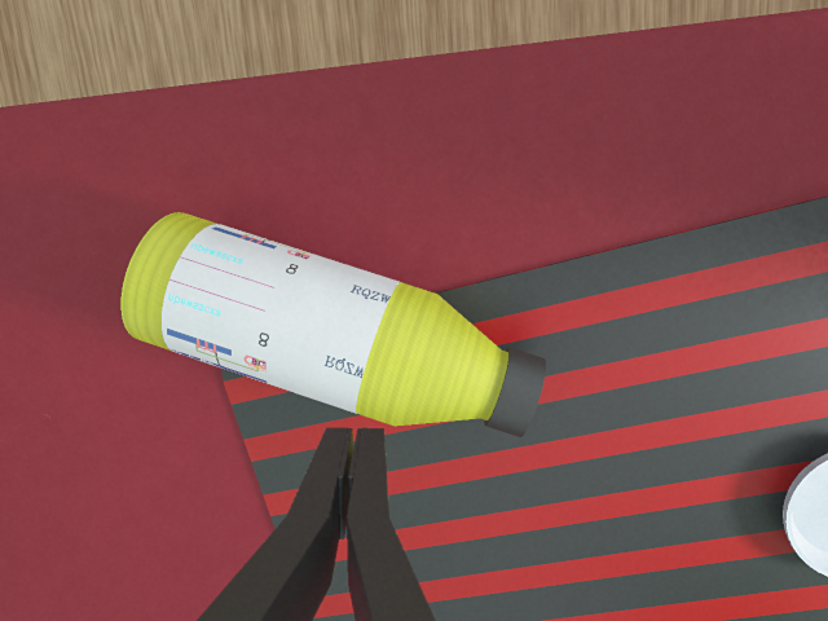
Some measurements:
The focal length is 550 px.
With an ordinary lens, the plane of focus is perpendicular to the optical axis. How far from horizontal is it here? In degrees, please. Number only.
15

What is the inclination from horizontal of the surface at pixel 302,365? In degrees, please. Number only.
14

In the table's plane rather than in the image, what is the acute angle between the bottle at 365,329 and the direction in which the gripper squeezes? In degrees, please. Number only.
16

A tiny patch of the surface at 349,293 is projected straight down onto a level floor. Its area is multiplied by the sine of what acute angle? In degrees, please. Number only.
36

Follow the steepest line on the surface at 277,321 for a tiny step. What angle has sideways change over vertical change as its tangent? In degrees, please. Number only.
76

